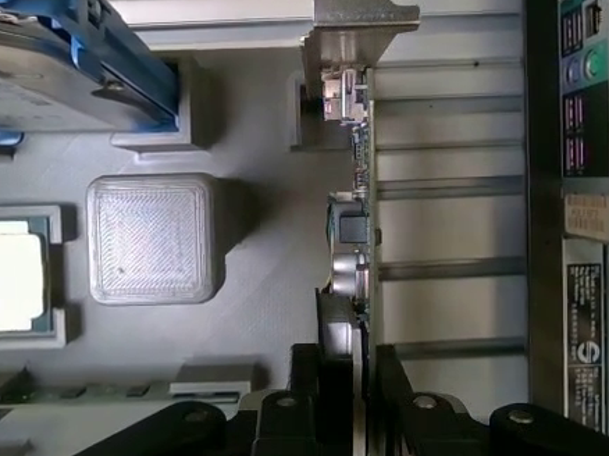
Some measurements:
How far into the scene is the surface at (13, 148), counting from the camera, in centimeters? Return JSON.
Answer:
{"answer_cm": 25.1}
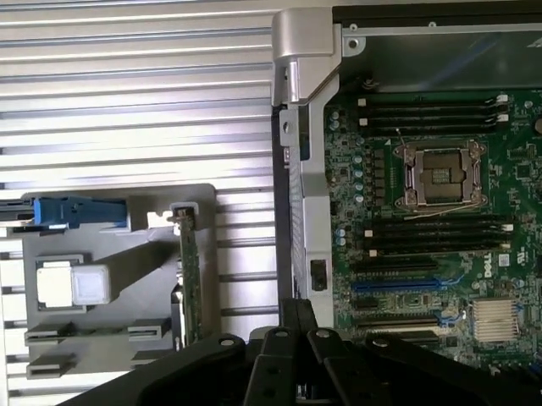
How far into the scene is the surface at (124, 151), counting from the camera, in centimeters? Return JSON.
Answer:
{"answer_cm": 37.8}
